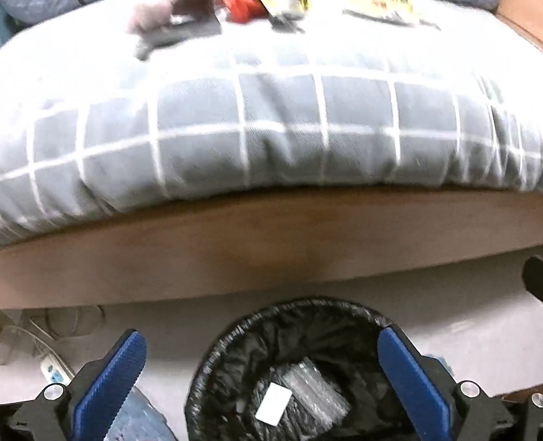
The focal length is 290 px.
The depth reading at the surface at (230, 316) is 0.569 m.
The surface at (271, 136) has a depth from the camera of 0.155 m.
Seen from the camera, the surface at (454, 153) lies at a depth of 0.167 m.
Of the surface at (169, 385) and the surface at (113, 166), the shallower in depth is the surface at (113, 166).
